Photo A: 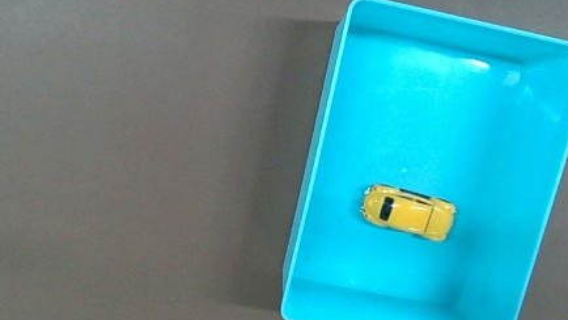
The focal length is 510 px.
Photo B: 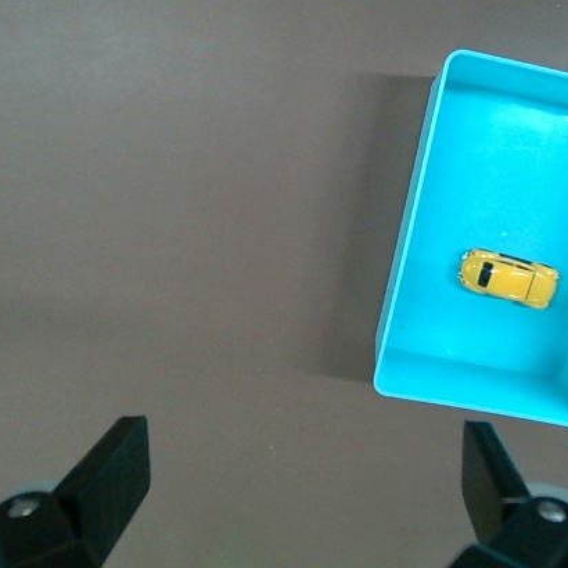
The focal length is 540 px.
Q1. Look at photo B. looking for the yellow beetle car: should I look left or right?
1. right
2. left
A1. 1

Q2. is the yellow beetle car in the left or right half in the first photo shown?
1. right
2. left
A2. 1

